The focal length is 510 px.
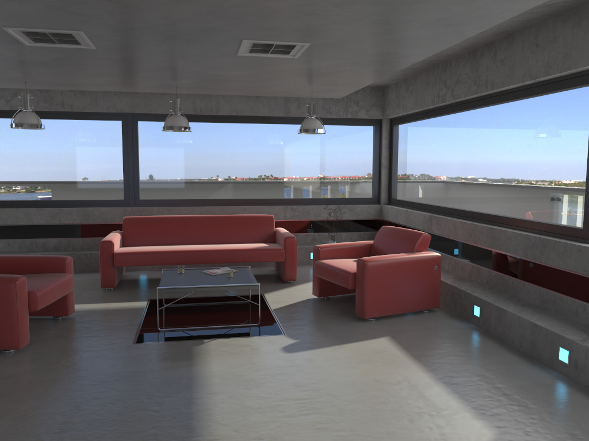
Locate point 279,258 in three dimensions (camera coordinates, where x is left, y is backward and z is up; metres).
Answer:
(0.21, -6.95, -0.52)

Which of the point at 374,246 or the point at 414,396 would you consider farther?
the point at 374,246

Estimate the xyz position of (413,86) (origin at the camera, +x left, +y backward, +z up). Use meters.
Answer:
(-1.77, -7.59, 2.00)

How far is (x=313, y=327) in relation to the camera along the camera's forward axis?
518cm

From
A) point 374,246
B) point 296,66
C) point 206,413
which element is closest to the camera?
point 206,413

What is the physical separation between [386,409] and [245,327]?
2.07 m

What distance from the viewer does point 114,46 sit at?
4368mm

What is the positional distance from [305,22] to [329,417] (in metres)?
2.71

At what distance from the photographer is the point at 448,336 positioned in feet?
16.1

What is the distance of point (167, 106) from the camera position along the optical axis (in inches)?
319

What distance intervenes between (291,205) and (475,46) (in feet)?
13.1

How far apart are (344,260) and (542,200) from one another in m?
2.21

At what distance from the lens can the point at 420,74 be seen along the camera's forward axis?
7339mm

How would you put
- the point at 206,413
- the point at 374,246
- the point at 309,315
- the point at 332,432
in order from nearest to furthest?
the point at 332,432 → the point at 206,413 → the point at 309,315 → the point at 374,246

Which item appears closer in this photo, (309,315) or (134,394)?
(134,394)

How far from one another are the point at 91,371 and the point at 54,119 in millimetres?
5241

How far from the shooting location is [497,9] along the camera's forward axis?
130 inches

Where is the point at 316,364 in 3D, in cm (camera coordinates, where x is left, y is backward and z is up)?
(-18, -420, -118)

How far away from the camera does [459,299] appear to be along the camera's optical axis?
5597 mm

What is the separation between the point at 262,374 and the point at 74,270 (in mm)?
4921

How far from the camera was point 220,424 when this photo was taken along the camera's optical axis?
3.21 meters

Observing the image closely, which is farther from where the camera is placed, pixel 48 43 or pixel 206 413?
pixel 48 43

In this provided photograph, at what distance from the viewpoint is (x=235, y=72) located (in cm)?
556
